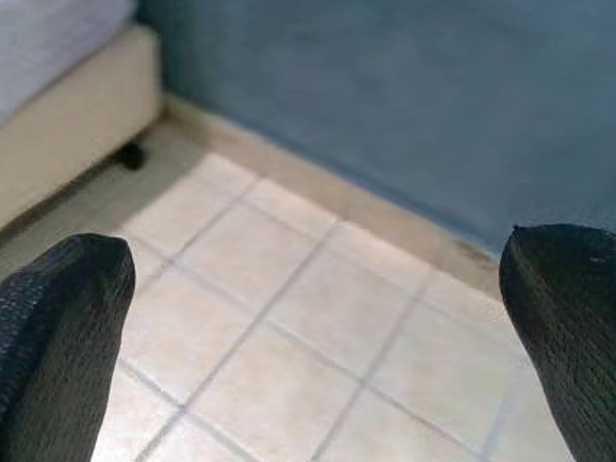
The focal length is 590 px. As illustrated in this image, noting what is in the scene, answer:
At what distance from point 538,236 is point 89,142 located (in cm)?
95.8

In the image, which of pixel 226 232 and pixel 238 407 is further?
pixel 226 232

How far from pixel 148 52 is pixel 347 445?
2.287 ft

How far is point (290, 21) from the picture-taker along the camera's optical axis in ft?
2.823

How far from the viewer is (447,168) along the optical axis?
88.3 centimetres

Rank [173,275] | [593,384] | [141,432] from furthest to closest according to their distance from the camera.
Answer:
[173,275]
[141,432]
[593,384]

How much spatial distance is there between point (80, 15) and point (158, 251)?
38.8cm

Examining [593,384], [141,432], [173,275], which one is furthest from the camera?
[173,275]

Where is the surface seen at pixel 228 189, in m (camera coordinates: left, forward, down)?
(0.148, 1.085, -0.078)

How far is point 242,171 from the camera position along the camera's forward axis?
1117 millimetres

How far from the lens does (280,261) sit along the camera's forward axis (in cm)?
98.7

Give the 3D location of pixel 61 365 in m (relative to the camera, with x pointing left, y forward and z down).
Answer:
(0.029, 0.069, 0.016)

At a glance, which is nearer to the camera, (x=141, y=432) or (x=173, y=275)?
(x=141, y=432)

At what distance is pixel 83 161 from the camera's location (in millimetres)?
962

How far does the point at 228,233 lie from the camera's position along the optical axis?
1016 millimetres

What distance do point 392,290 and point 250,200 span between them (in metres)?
0.302

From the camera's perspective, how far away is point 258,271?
0.971 meters

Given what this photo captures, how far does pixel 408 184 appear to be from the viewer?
37.41 inches

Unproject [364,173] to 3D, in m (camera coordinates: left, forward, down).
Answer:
(-0.094, 0.987, -0.097)

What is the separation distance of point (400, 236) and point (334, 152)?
18.3 cm

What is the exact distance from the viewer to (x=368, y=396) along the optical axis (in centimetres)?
86.1

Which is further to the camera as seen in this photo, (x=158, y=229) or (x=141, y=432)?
(x=158, y=229)

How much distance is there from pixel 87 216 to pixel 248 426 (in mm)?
466
